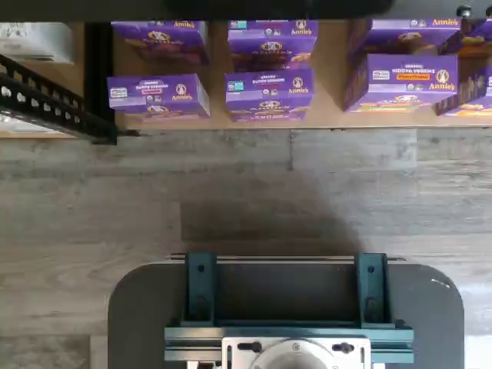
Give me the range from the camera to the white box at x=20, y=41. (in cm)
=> Roughly 79.0 centimeters.
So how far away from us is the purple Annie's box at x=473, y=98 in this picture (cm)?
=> I'd say 76.4 centimeters.
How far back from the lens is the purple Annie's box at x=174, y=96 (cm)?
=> Maybe 72.3 centimeters.
